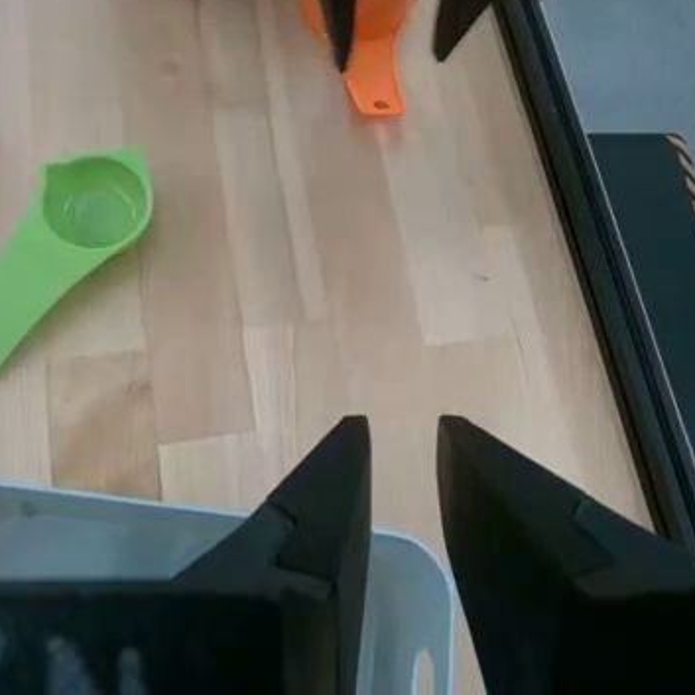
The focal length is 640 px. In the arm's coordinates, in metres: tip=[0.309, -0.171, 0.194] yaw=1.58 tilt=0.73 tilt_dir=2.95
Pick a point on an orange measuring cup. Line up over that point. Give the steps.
Orange measuring cup: pixel (375, 58)
Spot straight below the gripper: (290, 529)
Gap right in the image: about 0.040 m
Gap up in the image: about 0.271 m
Image right, in the arm's axes = (cos(yaw), sin(yaw)) = (cos(1.58), sin(1.58)) = (-0.009, 1.000)
Image up, in the arm's axes = (-sin(yaw), cos(yaw)) = (-1.000, -0.009)
Move = gap right * image right + gap up * image up = 0.040 * (-0.009, 1.000) + 0.271 * (-1.000, -0.009) = (-0.271, 0.038) m
New position = tip + move = (0.309, -0.171) + (-0.271, 0.038) = (0.038, -0.133) m
Distance to move = sqrt((-0.271)^2 + 0.038^2) = 0.274 m
Already lined up (within 0.02 m)? 0.274 >= 0.02, so no
